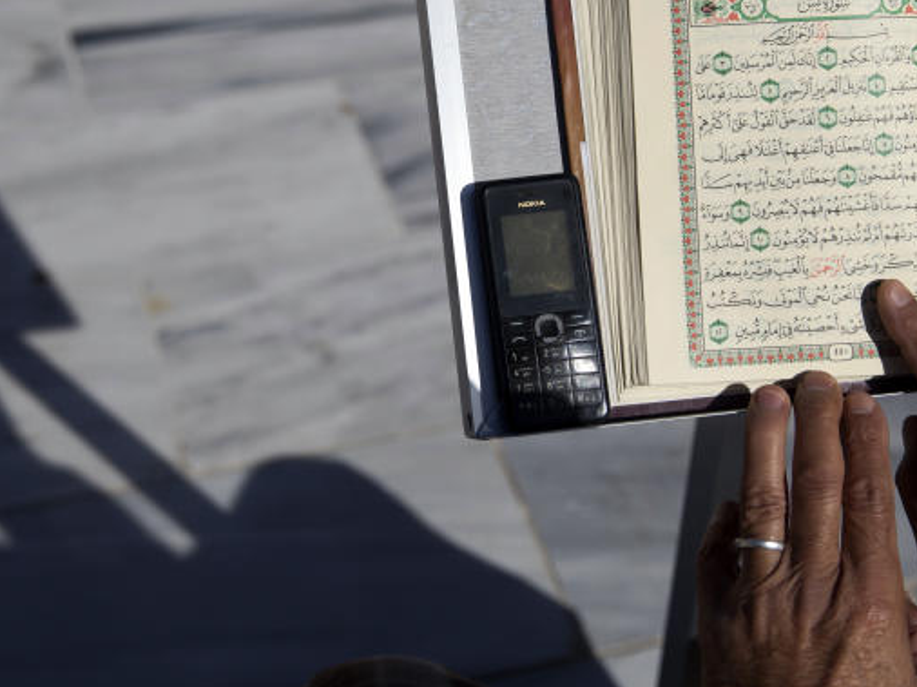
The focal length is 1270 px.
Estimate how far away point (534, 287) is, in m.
0.775
